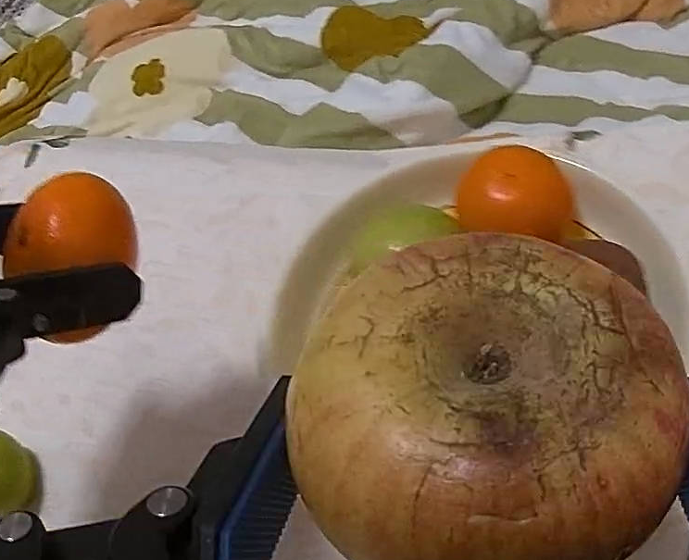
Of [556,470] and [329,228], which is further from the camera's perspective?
[329,228]

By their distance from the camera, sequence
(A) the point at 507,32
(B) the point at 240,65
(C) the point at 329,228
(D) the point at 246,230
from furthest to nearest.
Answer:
(B) the point at 240,65 > (A) the point at 507,32 > (D) the point at 246,230 > (C) the point at 329,228

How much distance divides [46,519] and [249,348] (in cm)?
16.8

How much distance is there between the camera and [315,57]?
0.753 meters

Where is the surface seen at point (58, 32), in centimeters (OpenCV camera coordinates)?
(-61.6, -47.4, 98.4)

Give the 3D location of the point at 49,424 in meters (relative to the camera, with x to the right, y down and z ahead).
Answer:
(-0.191, 0.091, 0.318)

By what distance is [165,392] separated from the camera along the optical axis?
30.7cm

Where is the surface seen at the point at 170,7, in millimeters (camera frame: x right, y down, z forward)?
(-344, -480, 929)

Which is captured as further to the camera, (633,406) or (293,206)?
(293,206)

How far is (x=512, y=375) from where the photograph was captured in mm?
77

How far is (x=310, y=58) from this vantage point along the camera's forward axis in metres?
0.756

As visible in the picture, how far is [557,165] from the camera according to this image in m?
0.254

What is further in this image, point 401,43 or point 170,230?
point 401,43

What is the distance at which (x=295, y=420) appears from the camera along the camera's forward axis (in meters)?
0.092

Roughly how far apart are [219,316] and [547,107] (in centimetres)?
47.4

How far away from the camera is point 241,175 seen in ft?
1.277

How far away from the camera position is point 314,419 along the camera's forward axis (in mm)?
88

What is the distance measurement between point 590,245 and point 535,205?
3.2 cm

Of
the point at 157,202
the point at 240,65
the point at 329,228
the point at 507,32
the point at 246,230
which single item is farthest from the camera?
the point at 240,65

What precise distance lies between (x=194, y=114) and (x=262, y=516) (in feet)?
2.565

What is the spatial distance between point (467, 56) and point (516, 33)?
0.099m

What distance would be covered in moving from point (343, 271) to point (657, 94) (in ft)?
1.649

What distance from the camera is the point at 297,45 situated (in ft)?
2.496
